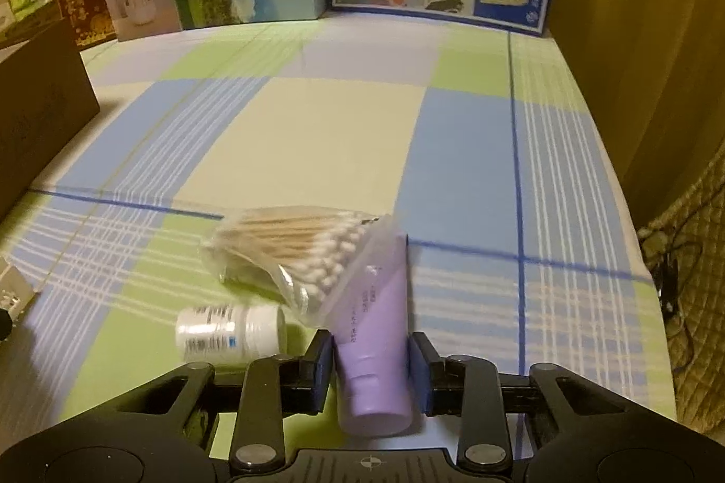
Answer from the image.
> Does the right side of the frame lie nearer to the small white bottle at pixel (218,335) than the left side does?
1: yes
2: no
2
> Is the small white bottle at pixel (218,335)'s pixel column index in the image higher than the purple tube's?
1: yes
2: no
2
